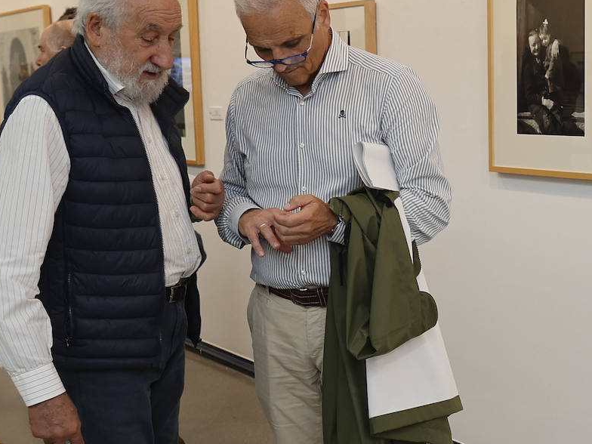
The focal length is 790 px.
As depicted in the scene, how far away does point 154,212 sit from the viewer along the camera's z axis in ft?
6.43

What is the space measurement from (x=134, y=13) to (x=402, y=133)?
740 millimetres

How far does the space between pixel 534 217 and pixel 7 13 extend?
5006mm

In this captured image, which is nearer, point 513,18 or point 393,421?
point 393,421

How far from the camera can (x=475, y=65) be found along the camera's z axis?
3.18m

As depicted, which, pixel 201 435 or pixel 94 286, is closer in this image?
pixel 94 286

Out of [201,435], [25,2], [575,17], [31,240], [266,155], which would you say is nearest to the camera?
[31,240]

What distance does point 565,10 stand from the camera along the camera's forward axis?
284 centimetres

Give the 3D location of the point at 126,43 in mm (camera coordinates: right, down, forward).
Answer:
(-412, -435, 1889)

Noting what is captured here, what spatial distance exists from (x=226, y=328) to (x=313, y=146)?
2.84m

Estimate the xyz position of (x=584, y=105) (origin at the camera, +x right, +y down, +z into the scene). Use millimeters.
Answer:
(996, -407, 2857)

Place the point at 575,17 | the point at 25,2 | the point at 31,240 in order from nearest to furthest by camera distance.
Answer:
the point at 31,240, the point at 575,17, the point at 25,2

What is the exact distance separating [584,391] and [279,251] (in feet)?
4.99

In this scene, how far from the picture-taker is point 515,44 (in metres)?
3.00

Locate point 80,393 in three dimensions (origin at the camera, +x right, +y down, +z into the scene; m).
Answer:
(-0.54, 0.43, 1.95)

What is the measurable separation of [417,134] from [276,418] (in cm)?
89

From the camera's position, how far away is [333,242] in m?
2.08

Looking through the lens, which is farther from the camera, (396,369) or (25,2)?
(25,2)

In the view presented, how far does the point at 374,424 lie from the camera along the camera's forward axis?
6.50ft

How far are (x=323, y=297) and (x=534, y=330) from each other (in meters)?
1.32

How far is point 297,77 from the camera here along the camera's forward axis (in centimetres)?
211

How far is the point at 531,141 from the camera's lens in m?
3.02

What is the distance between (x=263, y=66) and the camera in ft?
6.86
